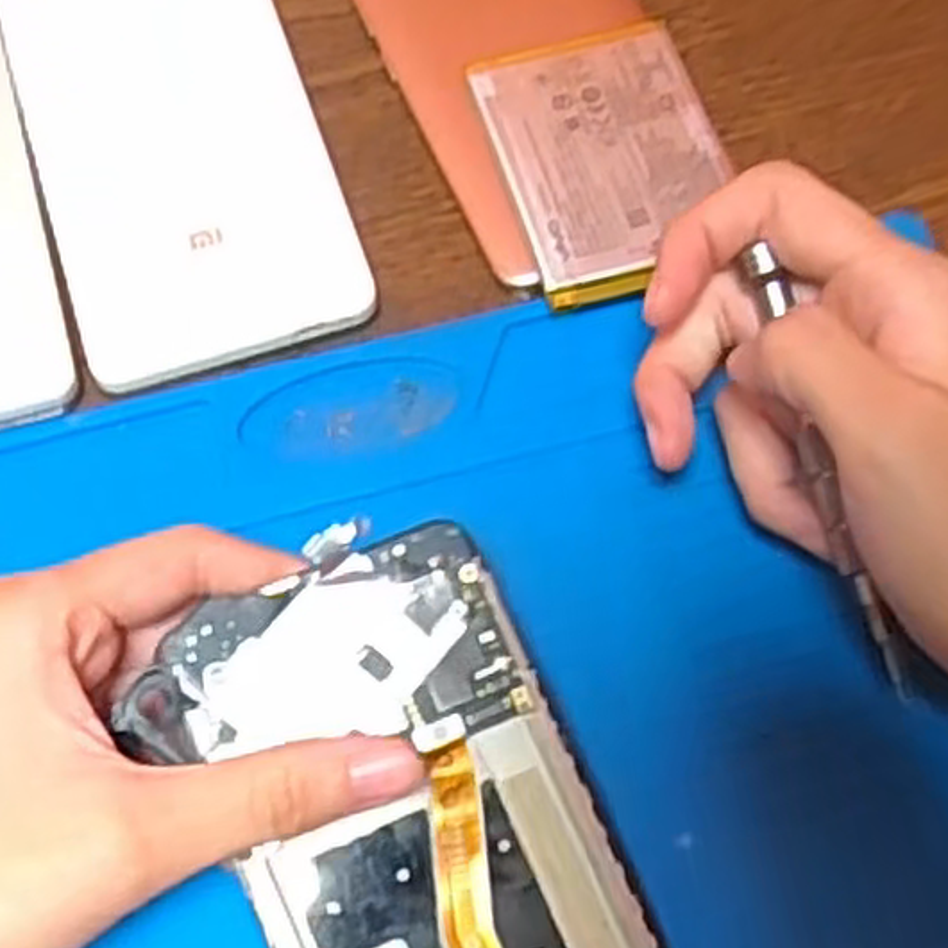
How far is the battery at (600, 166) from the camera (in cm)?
33.8
